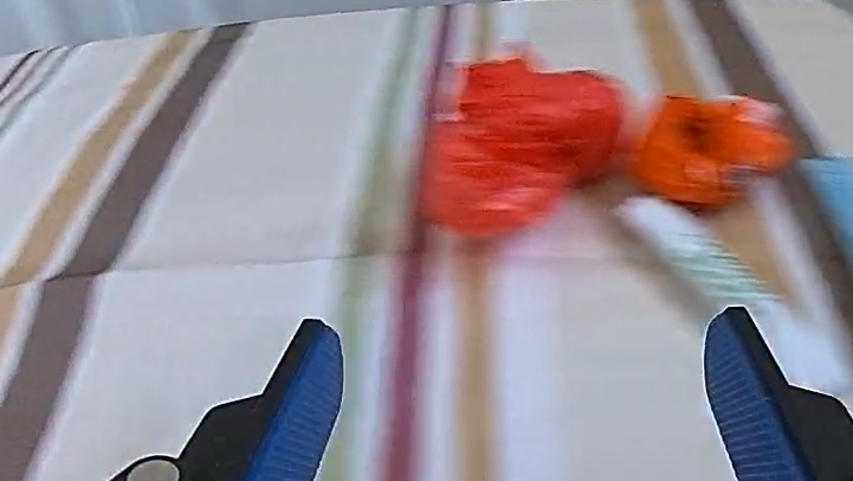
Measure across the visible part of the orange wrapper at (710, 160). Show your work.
Physical span ≈ 4.0 cm
Edge pixels: (710, 211), (712, 99)
Apparent span = √((712 − 710)² + (211 − 99)²) = 112 px
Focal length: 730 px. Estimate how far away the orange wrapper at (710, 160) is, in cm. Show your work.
Distance = focal length × physical span / apparent span = 730 × 4.0 / 112 = 26.1 cm
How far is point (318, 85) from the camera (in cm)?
35.3
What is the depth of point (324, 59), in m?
0.38
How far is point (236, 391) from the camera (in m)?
0.20
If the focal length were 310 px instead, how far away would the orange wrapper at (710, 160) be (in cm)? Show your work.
Distance = focal length × physical span / apparent span = 310 × 4.0 / 112 = 11.1 cm
